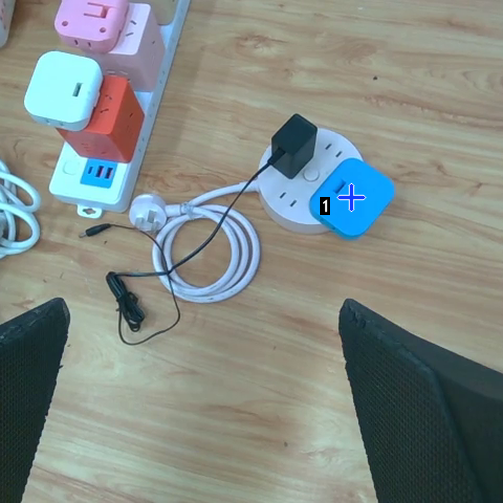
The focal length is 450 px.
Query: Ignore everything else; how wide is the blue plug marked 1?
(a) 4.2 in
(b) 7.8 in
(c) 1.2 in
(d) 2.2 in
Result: (d)
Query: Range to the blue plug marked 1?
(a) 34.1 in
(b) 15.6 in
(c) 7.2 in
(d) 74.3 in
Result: (b)
